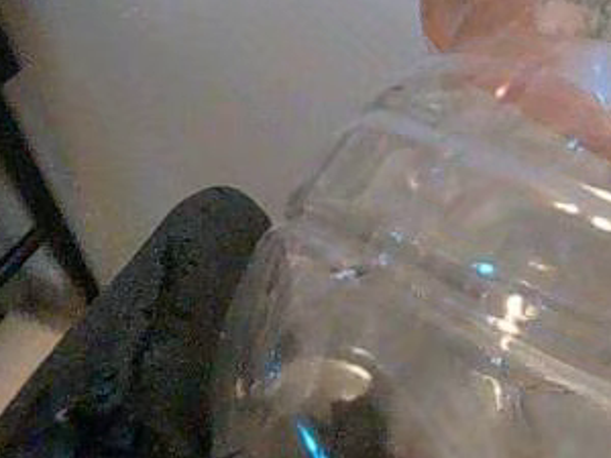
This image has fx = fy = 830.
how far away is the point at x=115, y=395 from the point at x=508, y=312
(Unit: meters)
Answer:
0.032
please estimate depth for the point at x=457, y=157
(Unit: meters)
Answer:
0.073
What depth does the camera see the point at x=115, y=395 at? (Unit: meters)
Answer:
0.068
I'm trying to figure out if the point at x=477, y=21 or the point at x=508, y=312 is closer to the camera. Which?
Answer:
point at x=508, y=312
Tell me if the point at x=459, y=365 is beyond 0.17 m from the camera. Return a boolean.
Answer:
false
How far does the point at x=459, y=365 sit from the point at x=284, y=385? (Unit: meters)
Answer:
0.015
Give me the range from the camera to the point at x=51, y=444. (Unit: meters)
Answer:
0.066
